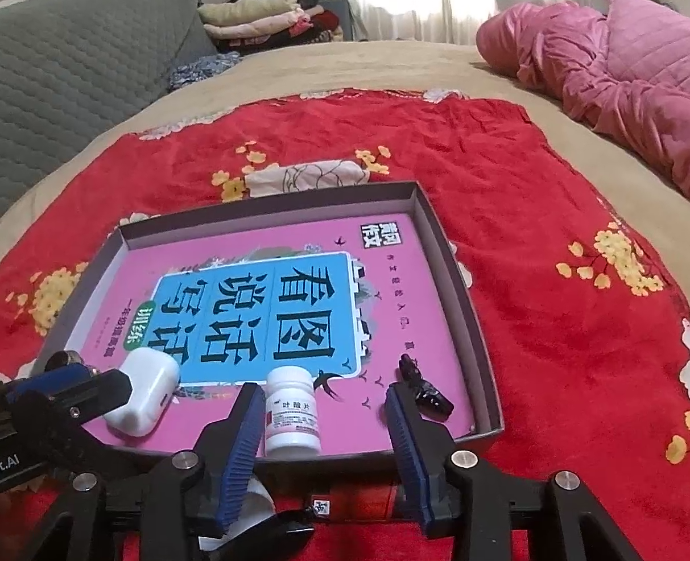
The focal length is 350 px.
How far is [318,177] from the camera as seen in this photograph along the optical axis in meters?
0.367

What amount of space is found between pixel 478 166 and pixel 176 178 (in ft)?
1.243

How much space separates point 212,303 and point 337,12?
258.4cm

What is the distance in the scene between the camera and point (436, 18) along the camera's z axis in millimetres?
2018

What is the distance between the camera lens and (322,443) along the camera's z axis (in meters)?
0.170

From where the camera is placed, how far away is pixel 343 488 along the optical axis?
5.99 inches

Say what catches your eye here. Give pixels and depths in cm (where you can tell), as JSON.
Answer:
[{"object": "pink quilt", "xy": [676, 105]}, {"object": "black clip", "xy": [423, 387], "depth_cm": 17.1}, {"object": "grey shallow box", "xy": [477, 344], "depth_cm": 17.6}, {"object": "pink book", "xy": [392, 276], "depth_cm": 25.6}, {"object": "white earbud case", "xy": [143, 390], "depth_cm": 17.7}, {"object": "white pill bottle", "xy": [292, 412], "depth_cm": 15.6}]

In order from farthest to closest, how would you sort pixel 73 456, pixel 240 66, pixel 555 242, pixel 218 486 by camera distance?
pixel 240 66
pixel 555 242
pixel 73 456
pixel 218 486

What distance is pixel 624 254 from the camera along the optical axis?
0.249 m

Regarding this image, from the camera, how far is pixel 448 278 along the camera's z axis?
0.226m

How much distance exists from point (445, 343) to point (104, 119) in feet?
3.766

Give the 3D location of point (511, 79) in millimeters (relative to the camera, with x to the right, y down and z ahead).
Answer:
(467, -562, 784)

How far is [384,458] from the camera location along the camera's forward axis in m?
0.137

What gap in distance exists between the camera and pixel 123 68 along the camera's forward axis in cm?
87.5

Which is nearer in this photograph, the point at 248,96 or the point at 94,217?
the point at 94,217

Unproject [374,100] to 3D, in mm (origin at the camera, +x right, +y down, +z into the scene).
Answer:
(55, -321, 570)

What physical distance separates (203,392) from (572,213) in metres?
0.377

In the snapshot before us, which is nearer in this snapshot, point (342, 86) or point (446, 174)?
point (446, 174)
